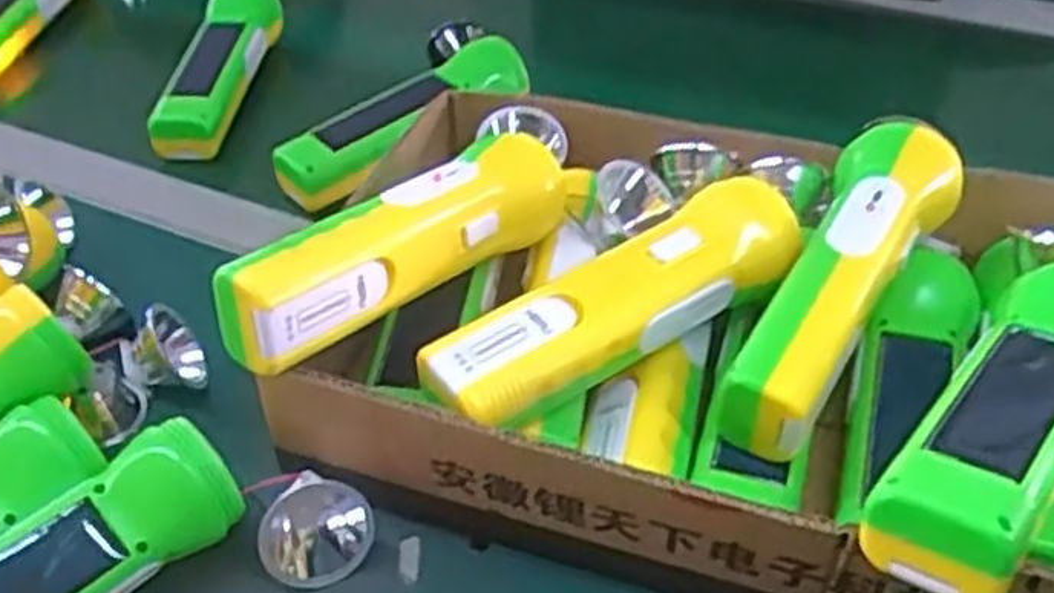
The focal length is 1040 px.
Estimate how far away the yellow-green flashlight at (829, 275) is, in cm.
42.1
